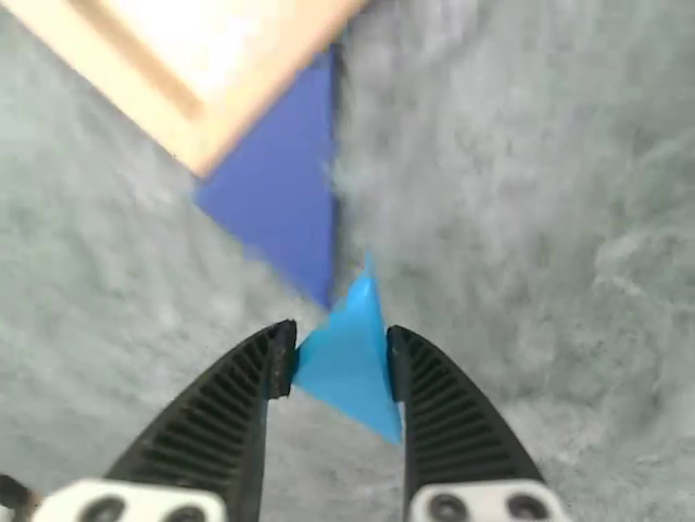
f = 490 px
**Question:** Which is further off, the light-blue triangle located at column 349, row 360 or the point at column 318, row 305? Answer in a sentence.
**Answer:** My answer is the point at column 318, row 305.

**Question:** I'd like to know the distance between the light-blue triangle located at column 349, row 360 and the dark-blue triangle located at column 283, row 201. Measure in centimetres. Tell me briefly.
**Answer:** Approximately 4.2 cm.

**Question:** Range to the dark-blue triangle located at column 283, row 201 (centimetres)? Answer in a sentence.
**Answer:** The camera is 12.3 cm from the dark-blue triangle located at column 283, row 201.

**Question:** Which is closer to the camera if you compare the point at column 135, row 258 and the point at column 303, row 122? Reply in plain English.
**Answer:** The point at column 303, row 122, by the look of it.

